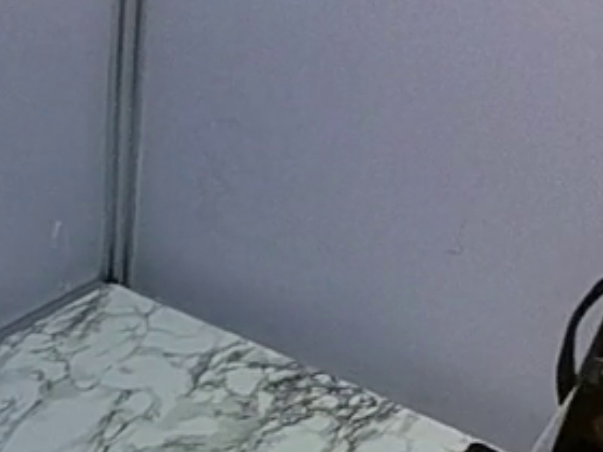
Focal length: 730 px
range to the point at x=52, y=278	90 centimeters
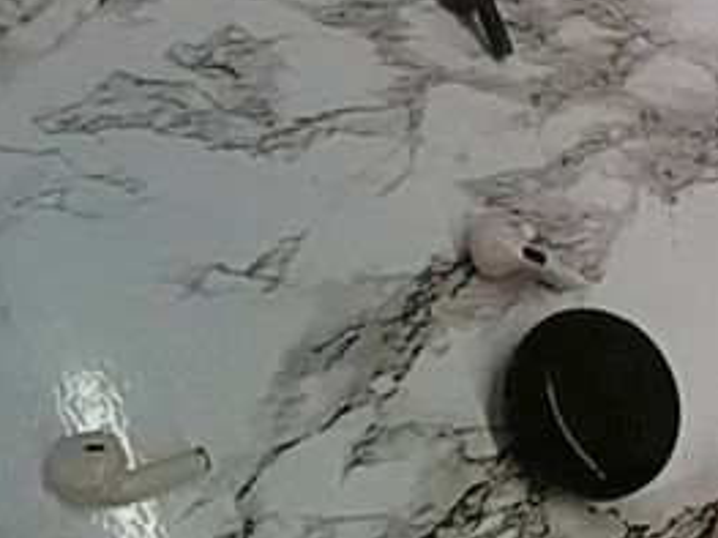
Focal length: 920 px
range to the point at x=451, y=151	26 centimeters
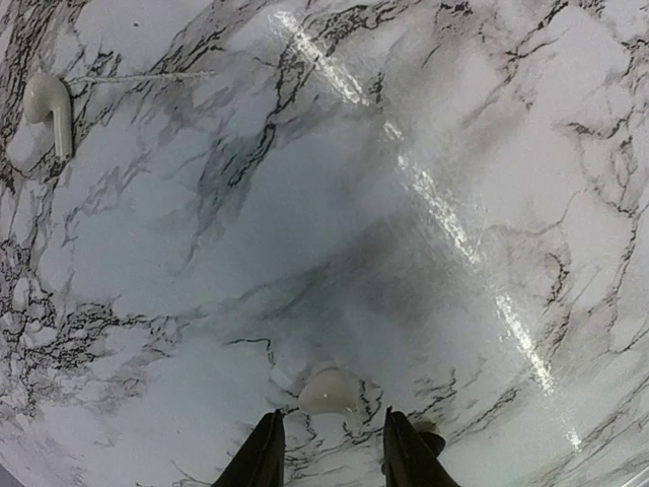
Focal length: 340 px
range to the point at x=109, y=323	11 centimeters
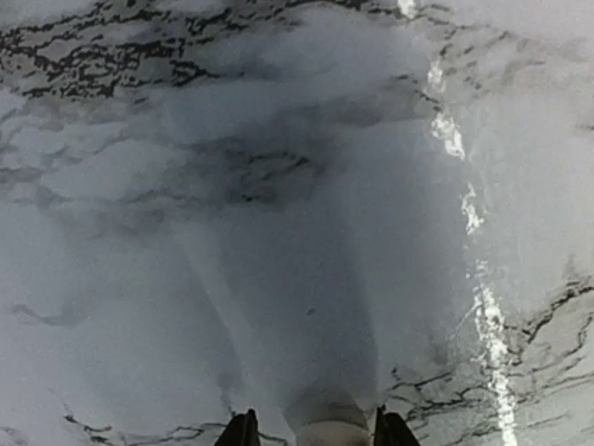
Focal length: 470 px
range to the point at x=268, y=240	9 centimeters
